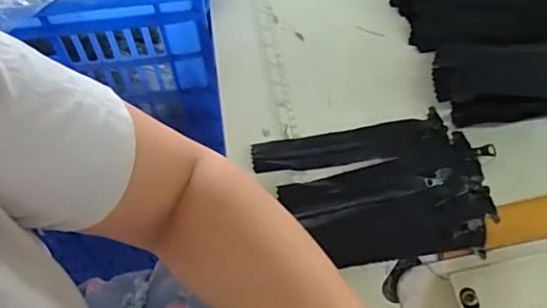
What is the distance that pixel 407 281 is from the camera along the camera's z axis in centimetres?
41.1

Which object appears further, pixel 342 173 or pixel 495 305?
pixel 342 173

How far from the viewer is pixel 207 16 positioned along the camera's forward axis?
1.867 ft

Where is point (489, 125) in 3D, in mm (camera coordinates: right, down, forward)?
(193, -25, 481)

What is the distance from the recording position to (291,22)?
0.57 m

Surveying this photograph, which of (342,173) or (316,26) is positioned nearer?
(342,173)

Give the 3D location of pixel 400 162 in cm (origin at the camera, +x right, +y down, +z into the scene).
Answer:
(10.9, 0.7, 46.3)

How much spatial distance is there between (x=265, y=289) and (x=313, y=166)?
182 millimetres

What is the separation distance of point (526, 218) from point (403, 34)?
0.23 metres

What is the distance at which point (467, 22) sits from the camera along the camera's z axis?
1.695ft

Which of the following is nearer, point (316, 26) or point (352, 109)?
point (352, 109)

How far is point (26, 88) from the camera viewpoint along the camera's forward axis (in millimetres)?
261

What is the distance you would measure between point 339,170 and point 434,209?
0.09 meters

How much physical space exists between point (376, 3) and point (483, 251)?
0.995 feet

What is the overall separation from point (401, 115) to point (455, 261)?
143 mm

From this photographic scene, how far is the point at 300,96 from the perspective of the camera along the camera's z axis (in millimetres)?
510

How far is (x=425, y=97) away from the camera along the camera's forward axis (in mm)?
496

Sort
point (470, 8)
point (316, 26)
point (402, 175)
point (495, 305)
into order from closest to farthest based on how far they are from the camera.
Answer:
point (495, 305)
point (402, 175)
point (470, 8)
point (316, 26)

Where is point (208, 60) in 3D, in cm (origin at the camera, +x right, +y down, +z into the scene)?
(-7.6, -10.9, 62.5)

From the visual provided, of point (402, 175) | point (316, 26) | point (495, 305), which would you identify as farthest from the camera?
point (316, 26)

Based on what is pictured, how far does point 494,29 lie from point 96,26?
1.299 feet

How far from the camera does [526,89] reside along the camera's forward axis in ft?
1.49

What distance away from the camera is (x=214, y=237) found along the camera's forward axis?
31.9 centimetres
